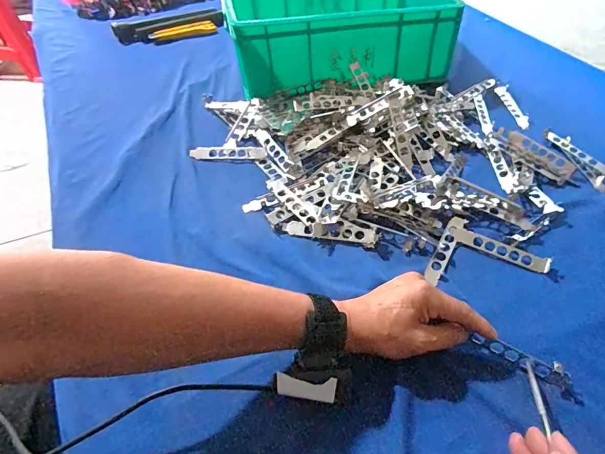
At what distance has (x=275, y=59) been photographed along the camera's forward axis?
682 mm

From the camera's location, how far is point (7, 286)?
246 millimetres

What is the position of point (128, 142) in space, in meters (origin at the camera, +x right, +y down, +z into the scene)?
(-0.270, -0.136, 0.673)

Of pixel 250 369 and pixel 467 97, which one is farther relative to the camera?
pixel 467 97

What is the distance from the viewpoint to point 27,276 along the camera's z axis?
25.3cm

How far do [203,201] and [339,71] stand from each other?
0.350 meters

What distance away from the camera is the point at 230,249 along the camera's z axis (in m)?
0.508

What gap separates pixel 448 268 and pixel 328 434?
226mm

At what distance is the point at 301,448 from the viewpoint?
1.159 feet

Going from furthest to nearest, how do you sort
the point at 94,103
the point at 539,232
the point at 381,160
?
the point at 94,103, the point at 381,160, the point at 539,232

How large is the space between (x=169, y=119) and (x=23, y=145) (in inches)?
69.70

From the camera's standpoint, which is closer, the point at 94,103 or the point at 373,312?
the point at 373,312

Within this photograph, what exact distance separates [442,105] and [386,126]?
0.114 m

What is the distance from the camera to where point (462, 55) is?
83.6cm

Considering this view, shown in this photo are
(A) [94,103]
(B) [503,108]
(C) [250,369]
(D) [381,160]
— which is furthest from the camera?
(A) [94,103]

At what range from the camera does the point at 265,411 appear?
0.371 m

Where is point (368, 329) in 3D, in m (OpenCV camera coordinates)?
(0.062, 0.093, 0.355)

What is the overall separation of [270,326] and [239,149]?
0.379 metres

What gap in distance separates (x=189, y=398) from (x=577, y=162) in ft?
2.004

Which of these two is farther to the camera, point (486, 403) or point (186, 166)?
point (186, 166)

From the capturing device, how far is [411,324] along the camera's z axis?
347mm

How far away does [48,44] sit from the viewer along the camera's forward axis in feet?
3.107

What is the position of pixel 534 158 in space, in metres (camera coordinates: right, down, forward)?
(0.358, -0.106, 0.555)
